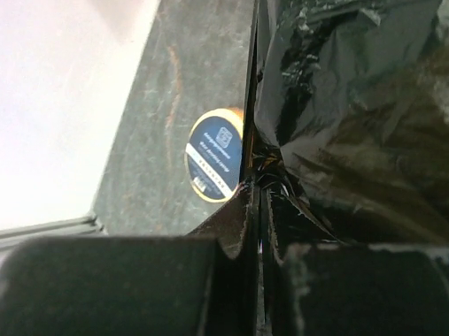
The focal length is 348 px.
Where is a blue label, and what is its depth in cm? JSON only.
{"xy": [214, 155], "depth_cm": 39.2}
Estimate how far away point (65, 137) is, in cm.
56.5
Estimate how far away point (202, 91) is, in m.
0.465
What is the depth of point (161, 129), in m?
0.517
